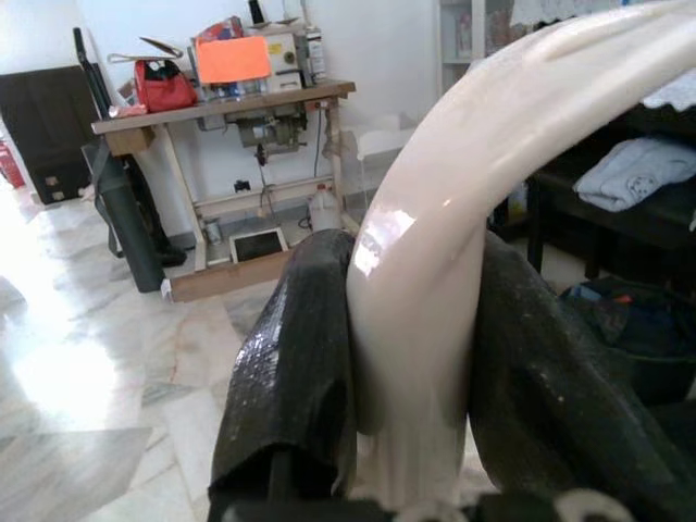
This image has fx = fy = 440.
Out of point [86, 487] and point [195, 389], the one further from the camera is point [195, 389].
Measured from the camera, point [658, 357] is 0.862 metres away.
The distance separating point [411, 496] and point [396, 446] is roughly 0.013 metres.
